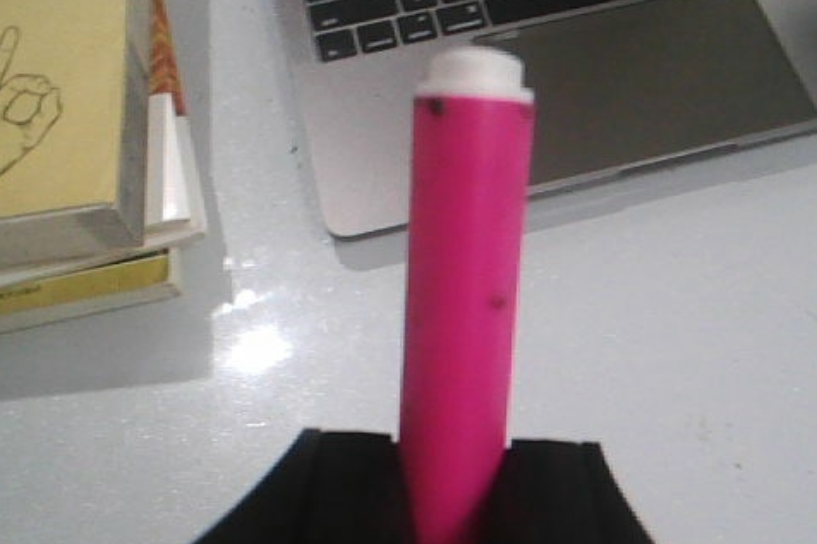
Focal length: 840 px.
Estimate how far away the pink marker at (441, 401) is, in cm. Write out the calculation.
True size ≈ 1.3 cm
Edges: (401, 400), (506, 405)
Size in the image = √((506 − 401)² + (405 − 400)²) = 105 px
Distance from the camera = focal length × true size ÷ size in the image = 840 × 1.3 ÷ 105 = 10.4 cm
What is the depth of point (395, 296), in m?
0.344
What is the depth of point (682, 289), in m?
0.345
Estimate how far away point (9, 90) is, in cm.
30.4
